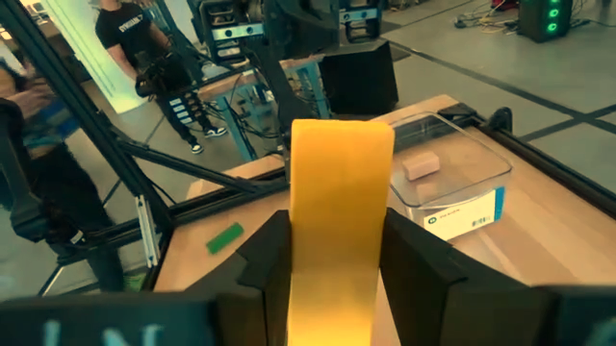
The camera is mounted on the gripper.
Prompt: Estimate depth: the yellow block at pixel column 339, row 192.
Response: Close to 0.1m.

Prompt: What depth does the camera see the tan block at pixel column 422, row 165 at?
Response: It's 0.6m away.

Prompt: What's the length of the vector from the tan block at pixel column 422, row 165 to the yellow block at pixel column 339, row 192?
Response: Around 0.5m, point to point.

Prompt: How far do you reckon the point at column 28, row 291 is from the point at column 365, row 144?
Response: Around 2.9m, point to point.

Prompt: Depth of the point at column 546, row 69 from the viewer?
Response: About 2.4m.

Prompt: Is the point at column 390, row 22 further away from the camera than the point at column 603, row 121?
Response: Yes

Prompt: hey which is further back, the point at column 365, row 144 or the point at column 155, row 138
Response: I think the point at column 155, row 138.

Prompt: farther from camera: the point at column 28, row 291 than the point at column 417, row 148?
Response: Yes

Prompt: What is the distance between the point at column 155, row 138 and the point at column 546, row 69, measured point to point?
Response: It's about 4.0m.

